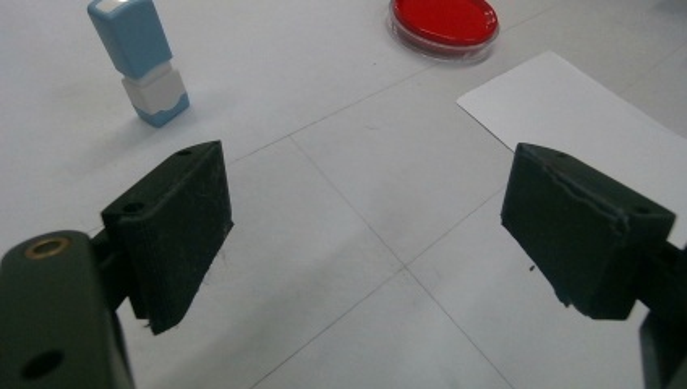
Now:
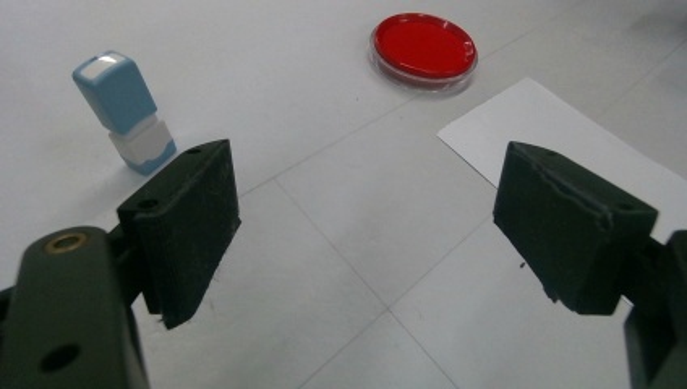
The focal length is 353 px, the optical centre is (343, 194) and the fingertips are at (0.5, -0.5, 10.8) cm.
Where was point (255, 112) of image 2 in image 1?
[270, 72]
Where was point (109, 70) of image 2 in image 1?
[125, 5]
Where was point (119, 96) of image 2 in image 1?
[135, 35]
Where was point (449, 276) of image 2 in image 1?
[469, 238]
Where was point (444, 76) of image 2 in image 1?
[465, 44]
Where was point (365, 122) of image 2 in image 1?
[383, 86]
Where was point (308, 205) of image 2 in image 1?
[324, 163]
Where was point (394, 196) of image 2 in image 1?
[412, 159]
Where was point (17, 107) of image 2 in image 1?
[27, 56]
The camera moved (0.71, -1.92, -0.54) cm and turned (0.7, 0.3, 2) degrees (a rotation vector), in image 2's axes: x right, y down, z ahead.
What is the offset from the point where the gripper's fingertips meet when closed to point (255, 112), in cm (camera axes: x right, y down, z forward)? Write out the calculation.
Match in image 1: (270, 72)
Lens distortion: small
Without the rotation = (270, 72) rotated by (-0.7, -0.3, -2) degrees = (264, 79)
Shift in y = 79 - 112 = -33 px
Pixels from centre = 79 - 194 = -115 px
Depth = (focal length × move down - pixels from centre × move ahead) / shift = (353 × (-1.92) - (-115) × (-0.54)) / (-33) = (-677.76 - 62.1) / (-33) = -739.86 / (-33) = 22.4 cm
Right of the camera = (x - centre x) × depth / focal length = (255 - 343) × 22.4 / 353 = -5.6 cm
Down from the camera = (y - centre y) × depth / focal length = (112 - 194) × 22.4 / 353 = -5.2 cm
Offset = (right, down, depth) - fingertips = (-5.6, -5.2, 22.4) - (0.5, -0.5, 10.8) = (-6.1, -4.7, 11.6) cm
Between the fingers? no
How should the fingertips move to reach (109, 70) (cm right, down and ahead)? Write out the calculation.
Match in image 1: (125, 5)
Lens distortion: small
Without the rotation = (125, 5) rotated by (-0.7, -0.3, -2) degrees = (117, 18)
Shift in y = 18 - 70 = -52 px
Pixels from centre = 18 - 194 = -176 px
Depth = (focal length × move down - pixels from centre × move ahead) / shift = (353 × (-1.92) - (-176) × (-0.54)) / (-52) = (-677.76 - 95.04) / (-52) = -772.8 / (-52) = 14.9 cm
Right of the camera = (x - centre x) × depth / focal length = (109 - 343) × 14.9 / 353 = -9.9 cm
Down from the camera = (y - centre y) × depth / focal length = (70 - 194) × 14.9 / 353 = -5.2 cm
Offset = (right, down, depth) - fingertips = (-9.9, -5.2, 14.9) - (0.5, -0.5, 10.8) = (-10.4, -4.7, 4.1) cm
Between the fingers? no
